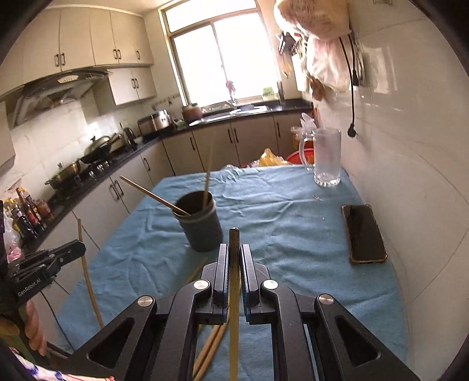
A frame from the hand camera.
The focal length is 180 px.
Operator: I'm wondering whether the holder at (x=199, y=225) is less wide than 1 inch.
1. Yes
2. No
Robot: 2.
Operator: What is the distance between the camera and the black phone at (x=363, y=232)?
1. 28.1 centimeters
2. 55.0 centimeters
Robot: 1.
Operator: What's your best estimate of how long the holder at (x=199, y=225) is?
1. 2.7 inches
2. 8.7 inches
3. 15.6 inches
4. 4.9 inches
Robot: 4.
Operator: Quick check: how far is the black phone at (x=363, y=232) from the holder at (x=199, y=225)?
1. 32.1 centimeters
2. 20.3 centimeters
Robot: 1.
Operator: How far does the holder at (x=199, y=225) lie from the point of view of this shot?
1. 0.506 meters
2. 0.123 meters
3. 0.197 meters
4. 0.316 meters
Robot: 4.
